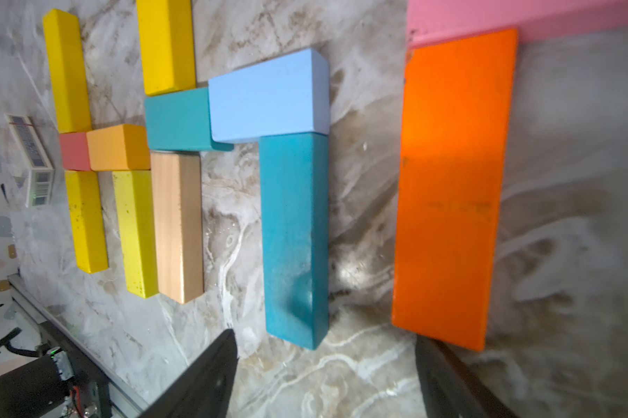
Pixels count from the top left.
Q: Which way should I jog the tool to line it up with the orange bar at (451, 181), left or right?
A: For alignment with the orange bar at (451, 181), the direction of travel is right.
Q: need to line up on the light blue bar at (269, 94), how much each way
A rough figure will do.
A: Relative to where the gripper currently aims, the light blue bar at (269, 94) lies 1in left and 3in up.
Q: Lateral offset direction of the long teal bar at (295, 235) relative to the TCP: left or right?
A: In this image, the long teal bar at (295, 235) sits on the gripper's left.
